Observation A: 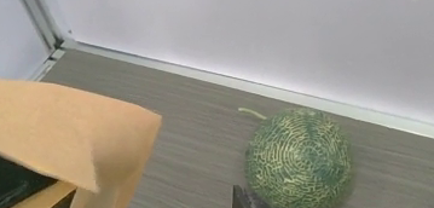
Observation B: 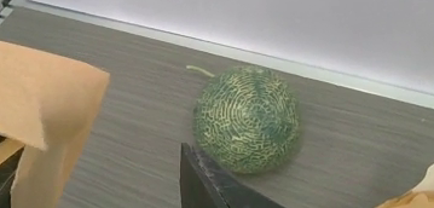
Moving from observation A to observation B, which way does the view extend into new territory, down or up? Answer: Down
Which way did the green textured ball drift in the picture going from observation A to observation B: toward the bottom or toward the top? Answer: Toward the top
